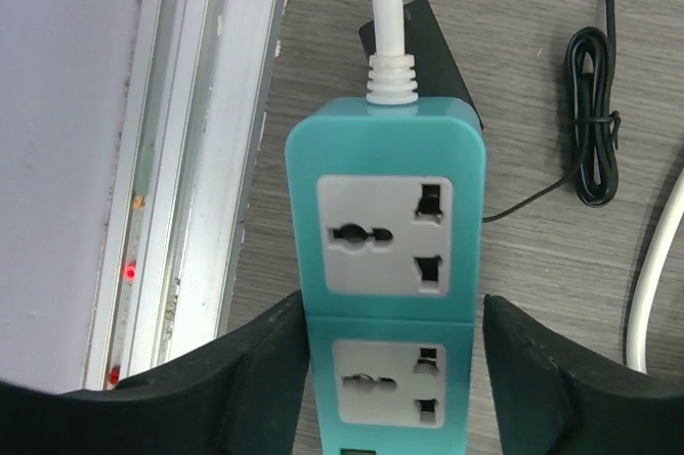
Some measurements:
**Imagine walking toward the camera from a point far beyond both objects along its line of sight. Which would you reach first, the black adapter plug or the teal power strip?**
The black adapter plug

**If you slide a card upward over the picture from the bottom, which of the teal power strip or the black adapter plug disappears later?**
The black adapter plug

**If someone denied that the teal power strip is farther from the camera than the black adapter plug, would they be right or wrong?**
Right

